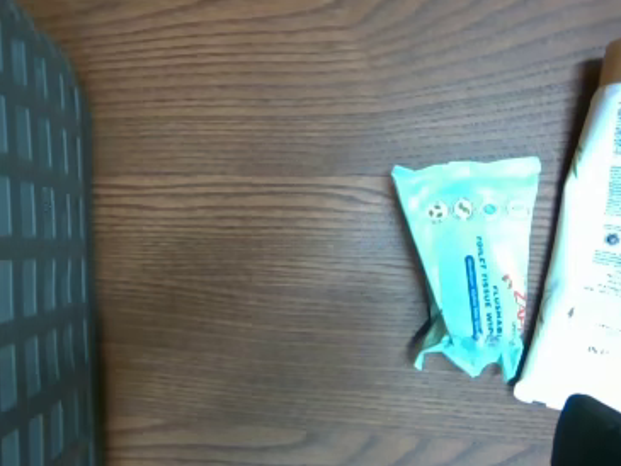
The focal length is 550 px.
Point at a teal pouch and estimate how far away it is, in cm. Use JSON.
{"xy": [465, 199], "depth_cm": 31.5}
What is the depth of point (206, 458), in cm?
36.4
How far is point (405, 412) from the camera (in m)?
0.345
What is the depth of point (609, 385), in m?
0.305
